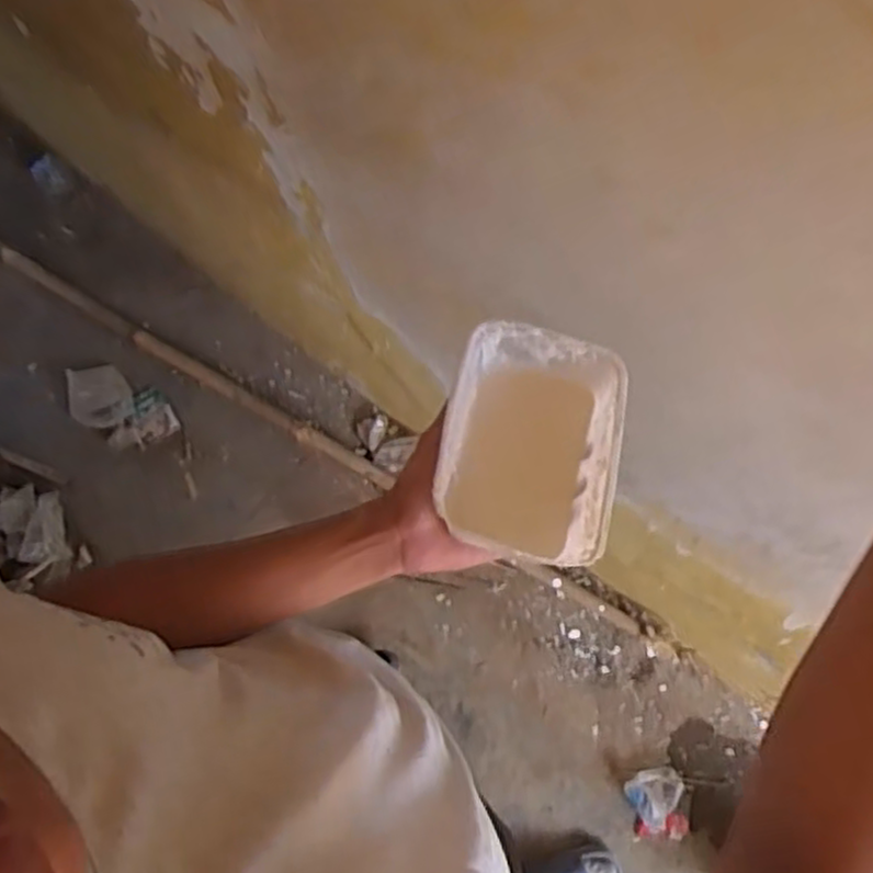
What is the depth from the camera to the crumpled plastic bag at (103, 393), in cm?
176.4
